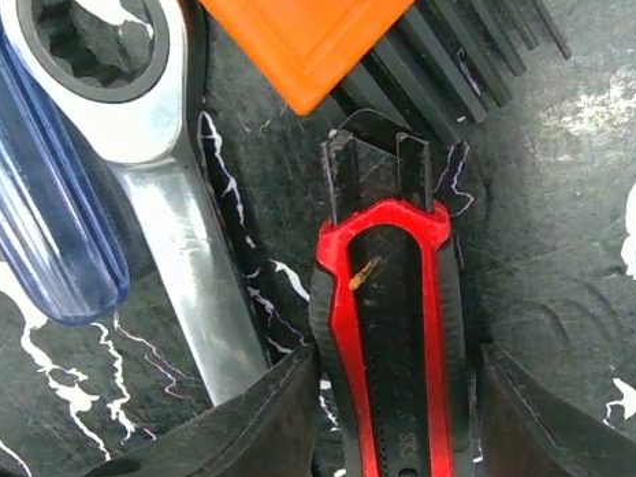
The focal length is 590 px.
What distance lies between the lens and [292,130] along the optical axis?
0.125m

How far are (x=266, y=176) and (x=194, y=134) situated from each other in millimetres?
16

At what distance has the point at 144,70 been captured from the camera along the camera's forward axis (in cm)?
11.7

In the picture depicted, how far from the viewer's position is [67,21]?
12.1 centimetres

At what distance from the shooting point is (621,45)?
10.8cm

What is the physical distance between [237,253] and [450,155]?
53mm

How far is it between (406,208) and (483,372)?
4.3cm

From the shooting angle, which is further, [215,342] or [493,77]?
[215,342]

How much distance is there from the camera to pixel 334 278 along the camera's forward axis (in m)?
0.120

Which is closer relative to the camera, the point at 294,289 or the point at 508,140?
the point at 508,140

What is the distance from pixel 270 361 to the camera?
0.495 ft

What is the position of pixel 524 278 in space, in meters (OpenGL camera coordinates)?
(0.048, -0.009, -0.133)

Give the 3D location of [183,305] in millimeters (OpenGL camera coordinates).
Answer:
(-31, -16, -143)

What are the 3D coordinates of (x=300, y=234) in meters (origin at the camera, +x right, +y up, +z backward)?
(-0.004, 0.001, -0.136)

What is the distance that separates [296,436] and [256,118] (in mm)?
64

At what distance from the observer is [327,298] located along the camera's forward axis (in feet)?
0.401

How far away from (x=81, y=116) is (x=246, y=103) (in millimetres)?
31

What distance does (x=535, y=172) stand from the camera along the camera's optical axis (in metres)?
0.122

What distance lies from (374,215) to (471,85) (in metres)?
0.031

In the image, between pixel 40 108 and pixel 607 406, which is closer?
pixel 40 108

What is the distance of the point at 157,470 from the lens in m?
0.072
